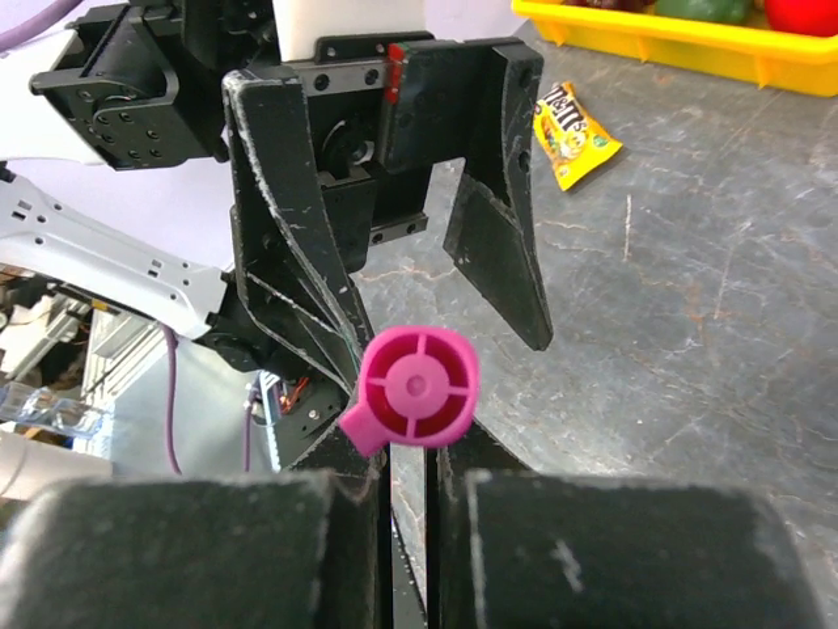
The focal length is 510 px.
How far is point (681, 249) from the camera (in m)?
0.41
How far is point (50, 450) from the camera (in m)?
0.72
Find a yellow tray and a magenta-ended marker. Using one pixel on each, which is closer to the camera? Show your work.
Yellow tray: at (752, 53), depth ≈ 38.4 cm
Magenta-ended marker: at (420, 370), depth ≈ 8.0 cm
Comparison: 8.0 < 38.4
Answer: magenta-ended marker
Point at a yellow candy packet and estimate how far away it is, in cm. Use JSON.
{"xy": [574, 140], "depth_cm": 49.8}
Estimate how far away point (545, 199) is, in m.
0.51
